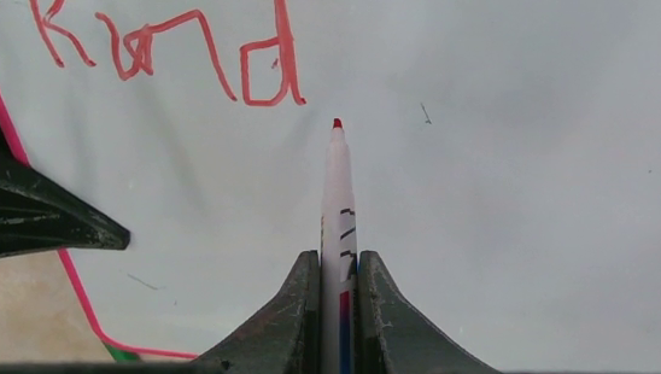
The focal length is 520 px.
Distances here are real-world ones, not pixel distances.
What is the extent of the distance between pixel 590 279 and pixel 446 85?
0.490 feet

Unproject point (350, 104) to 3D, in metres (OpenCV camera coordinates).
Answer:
(0.008, -0.034, 0.213)

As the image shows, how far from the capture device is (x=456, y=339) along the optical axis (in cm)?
32.5

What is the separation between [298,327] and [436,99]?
0.464 ft

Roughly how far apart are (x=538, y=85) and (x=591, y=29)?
1.07 inches

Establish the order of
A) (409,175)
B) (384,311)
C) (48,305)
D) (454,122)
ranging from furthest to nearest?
(48,305) > (409,175) > (454,122) > (384,311)

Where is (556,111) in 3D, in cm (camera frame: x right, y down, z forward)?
(9.2, -3.1, 20.6)

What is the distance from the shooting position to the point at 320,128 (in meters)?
0.223

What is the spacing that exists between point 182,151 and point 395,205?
101 millimetres

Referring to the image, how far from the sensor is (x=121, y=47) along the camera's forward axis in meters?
0.205

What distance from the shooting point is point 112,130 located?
0.768 ft

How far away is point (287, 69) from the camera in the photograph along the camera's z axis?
20.5cm

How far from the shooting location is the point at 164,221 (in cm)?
27.3

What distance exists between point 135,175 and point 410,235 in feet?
0.449

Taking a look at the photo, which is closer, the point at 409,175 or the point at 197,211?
the point at 409,175

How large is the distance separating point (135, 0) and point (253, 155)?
7.8 cm

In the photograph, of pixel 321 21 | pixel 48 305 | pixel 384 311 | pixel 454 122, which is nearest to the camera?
pixel 384 311

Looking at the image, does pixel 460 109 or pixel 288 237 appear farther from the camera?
pixel 288 237

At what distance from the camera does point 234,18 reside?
0.631 ft

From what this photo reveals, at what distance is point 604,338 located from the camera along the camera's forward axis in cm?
31.3

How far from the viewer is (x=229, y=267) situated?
0.294 metres

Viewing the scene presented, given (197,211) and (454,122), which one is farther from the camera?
(197,211)

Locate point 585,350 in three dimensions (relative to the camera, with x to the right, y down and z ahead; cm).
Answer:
(16.3, 10.5, 32.3)
